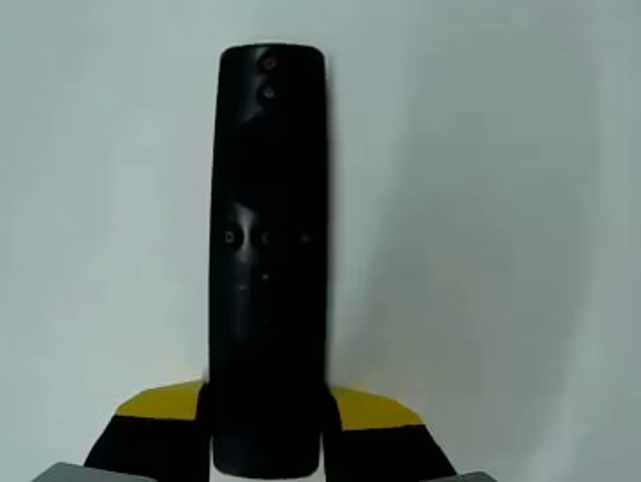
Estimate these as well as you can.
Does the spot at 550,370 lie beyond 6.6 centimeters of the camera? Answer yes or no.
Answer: yes
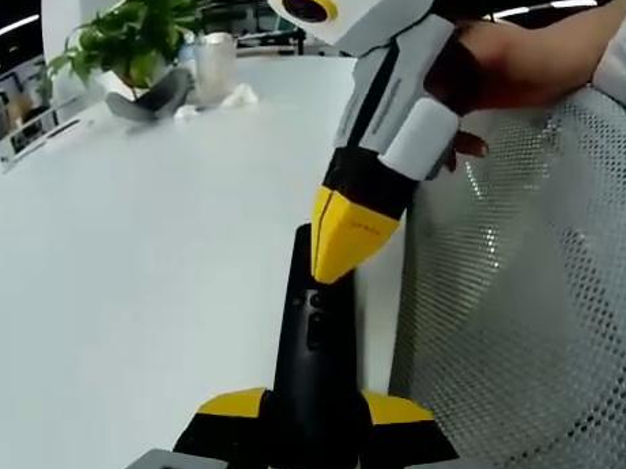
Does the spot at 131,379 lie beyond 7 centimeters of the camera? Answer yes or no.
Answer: yes
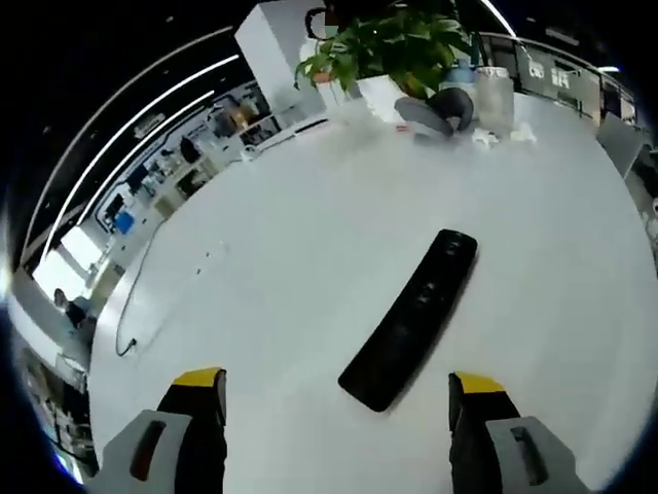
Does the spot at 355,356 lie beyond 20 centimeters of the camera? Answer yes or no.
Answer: no
